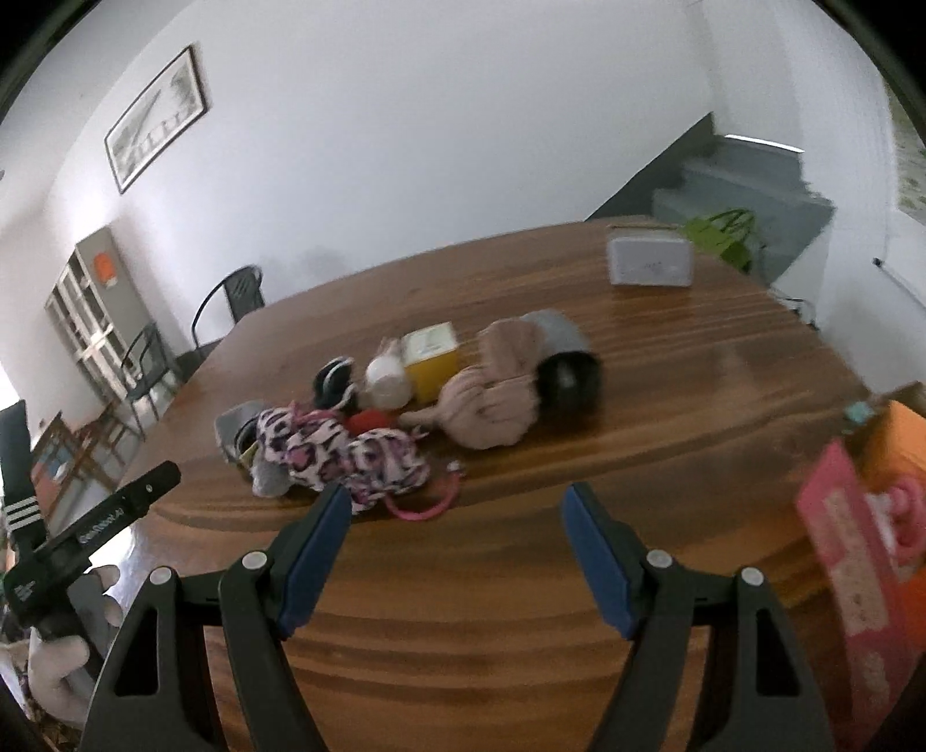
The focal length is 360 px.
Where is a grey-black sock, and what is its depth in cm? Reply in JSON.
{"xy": [564, 358], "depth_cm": 24.1}
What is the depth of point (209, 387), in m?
0.506
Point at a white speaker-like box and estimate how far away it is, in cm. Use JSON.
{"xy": [651, 260], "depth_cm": 35.5}
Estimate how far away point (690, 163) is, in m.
1.243
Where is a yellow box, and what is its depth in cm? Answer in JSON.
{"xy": [430, 358], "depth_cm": 29.0}
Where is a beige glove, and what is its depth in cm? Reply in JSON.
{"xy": [492, 398], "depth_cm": 23.3}
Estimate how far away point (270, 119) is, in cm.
132.4
